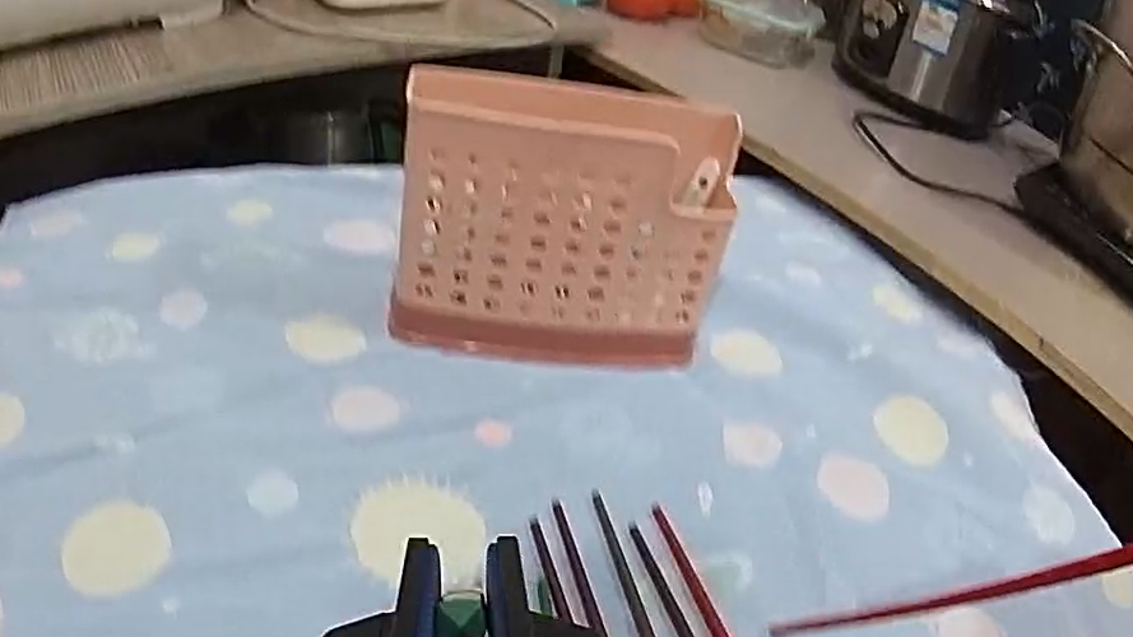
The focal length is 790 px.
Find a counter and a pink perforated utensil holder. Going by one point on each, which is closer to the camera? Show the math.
Counter: at (844, 129), depth ≈ 76.6 cm
Pink perforated utensil holder: at (563, 237), depth ≈ 41.3 cm
Depths: 41.3 < 76.6
Closer to the camera: pink perforated utensil holder
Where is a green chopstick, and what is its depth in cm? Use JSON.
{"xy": [461, 622], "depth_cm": 12.4}
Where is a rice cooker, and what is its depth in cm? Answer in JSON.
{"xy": [933, 21], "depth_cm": 74.9}
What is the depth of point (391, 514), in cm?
36.0
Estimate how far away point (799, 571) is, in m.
0.353
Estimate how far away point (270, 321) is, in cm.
45.9
